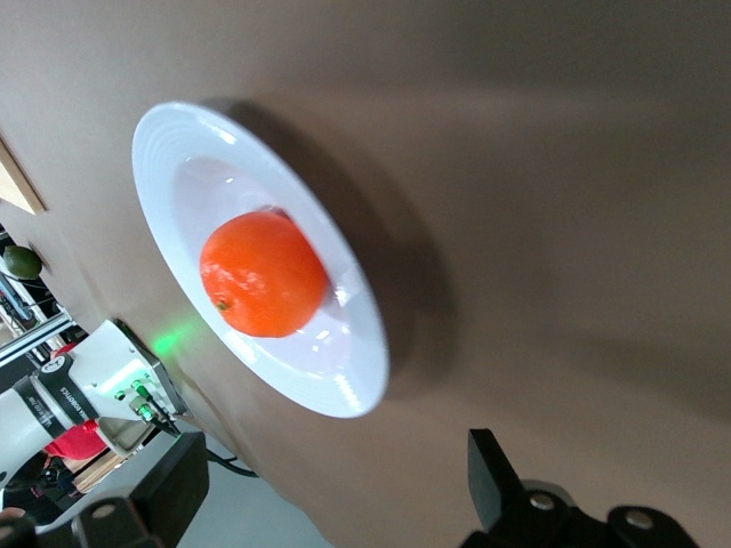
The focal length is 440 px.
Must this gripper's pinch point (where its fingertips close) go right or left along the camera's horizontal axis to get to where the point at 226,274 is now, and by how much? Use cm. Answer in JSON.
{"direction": "left", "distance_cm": 6.5}

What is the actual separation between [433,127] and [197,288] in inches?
9.95

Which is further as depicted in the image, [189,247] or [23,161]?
[23,161]

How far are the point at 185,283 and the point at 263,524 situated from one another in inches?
22.93

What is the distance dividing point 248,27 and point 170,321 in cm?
46.8

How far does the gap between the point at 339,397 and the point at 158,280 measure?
343 mm

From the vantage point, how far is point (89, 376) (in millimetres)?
743

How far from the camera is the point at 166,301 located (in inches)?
21.55

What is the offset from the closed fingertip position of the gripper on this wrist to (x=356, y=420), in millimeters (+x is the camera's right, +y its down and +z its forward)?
(1, 62, 207)

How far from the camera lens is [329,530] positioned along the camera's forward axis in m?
0.65

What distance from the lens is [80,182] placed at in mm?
510

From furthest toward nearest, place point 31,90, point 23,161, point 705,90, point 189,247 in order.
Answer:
point 23,161 > point 31,90 > point 189,247 > point 705,90

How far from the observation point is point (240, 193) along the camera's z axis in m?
0.27

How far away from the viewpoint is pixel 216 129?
20.9cm

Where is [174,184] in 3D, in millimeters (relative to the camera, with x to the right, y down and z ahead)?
(-124, -59, 282)

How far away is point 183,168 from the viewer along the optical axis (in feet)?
0.87

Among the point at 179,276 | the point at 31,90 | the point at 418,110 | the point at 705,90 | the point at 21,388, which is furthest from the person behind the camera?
the point at 21,388

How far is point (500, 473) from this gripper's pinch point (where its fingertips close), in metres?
0.07

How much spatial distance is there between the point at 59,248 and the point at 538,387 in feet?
2.98

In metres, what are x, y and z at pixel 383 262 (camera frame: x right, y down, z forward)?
(0.008, -0.007, 0.238)

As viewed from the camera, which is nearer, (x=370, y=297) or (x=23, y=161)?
(x=370, y=297)

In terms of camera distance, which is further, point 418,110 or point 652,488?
point 652,488

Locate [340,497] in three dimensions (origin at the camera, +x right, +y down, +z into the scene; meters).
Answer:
(-0.032, 0.261, 0.519)

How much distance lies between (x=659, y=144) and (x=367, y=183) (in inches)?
4.77

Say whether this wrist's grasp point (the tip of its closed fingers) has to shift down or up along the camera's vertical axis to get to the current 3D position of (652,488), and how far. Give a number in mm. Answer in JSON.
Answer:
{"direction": "down", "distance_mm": 38}

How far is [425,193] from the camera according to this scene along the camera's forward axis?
0.19 metres

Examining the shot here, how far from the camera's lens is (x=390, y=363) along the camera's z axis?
0.29 meters
